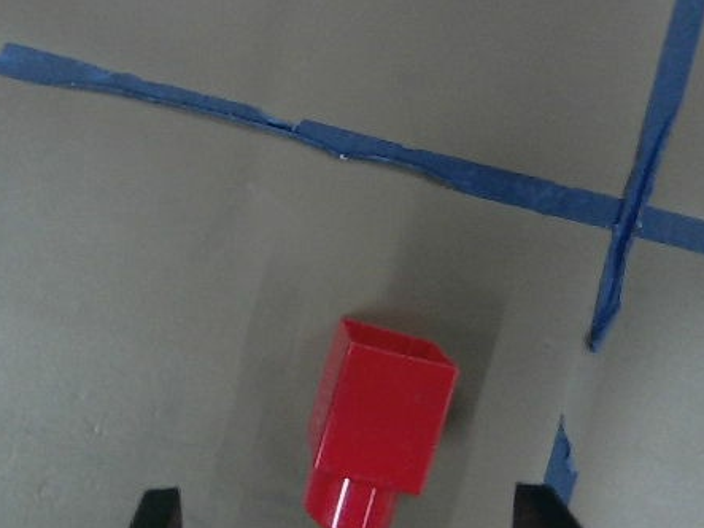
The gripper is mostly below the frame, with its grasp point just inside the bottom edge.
The red block — how far ahead of the fingertips along the approach axis? -> Projected onto the approach axis, the distance from the fingertips to the red block comes to 1.5 in.
which way to nudge the arm for the red block, left or right -> The red block lies to the gripper's right.
For the red block, give the up-or-down offset from the gripper's boresight in the wrist image. -> In the gripper's frame, the red block sits relative to its pointing line, up or down, at 0.7 in up.
